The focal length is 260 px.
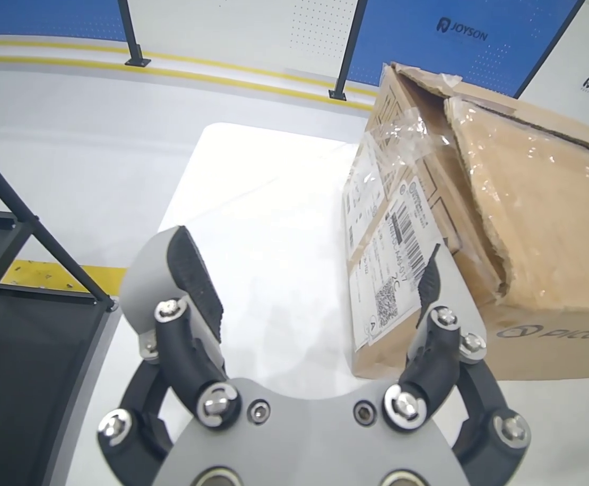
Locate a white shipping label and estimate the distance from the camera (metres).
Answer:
(389, 272), 0.171 metres

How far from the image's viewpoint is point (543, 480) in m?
0.18

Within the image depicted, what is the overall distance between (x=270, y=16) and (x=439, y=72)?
1.29 metres

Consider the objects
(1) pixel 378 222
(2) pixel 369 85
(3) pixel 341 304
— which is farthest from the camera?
(2) pixel 369 85

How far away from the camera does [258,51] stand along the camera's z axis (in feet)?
5.75

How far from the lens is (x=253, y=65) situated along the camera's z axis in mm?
1838

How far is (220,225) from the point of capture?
29.1 centimetres

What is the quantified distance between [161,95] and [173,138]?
455 millimetres

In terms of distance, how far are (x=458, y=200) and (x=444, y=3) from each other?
216.8 centimetres

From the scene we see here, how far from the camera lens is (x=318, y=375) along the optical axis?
213 millimetres

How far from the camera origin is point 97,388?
0.18 m

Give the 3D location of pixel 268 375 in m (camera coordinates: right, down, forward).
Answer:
(-0.021, 0.108, 0.209)

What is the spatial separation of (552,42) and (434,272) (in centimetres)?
269.4

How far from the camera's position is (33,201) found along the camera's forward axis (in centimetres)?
100.7

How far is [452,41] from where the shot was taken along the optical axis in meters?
1.58

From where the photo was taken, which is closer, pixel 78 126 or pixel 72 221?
pixel 72 221

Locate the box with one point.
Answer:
(538, 193)

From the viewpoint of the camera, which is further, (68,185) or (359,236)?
(68,185)

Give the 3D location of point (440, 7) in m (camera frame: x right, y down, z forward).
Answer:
(0.930, -1.522, 1.422)
